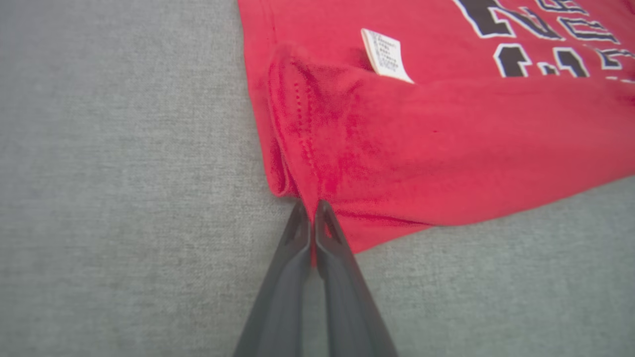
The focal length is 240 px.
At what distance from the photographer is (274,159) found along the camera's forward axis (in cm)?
10.2

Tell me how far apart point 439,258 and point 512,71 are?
4.77 inches

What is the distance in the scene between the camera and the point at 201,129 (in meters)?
0.105

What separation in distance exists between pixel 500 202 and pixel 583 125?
0.247 feet

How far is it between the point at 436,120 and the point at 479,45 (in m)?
0.079

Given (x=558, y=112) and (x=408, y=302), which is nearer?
(x=408, y=302)

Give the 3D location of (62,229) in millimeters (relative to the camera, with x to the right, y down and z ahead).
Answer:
(-96, 15, 86)

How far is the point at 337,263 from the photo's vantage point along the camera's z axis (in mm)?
71

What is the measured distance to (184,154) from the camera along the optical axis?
101mm

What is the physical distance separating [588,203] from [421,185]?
104 millimetres

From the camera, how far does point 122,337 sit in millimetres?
79

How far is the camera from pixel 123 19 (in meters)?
0.121

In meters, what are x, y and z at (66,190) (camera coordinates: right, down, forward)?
(-0.099, 0.001, 0.090)

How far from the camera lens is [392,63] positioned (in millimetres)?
119

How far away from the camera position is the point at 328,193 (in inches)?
3.92

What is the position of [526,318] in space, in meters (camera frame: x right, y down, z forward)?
(0.093, 0.058, 0.103)

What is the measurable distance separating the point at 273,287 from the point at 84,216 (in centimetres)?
8.3

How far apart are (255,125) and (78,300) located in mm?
93

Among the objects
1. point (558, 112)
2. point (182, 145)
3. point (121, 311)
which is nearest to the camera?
point (121, 311)

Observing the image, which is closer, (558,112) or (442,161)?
(442,161)

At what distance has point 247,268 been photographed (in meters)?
0.091

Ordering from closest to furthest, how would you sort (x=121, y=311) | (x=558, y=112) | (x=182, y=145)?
1. (x=121, y=311)
2. (x=182, y=145)
3. (x=558, y=112)
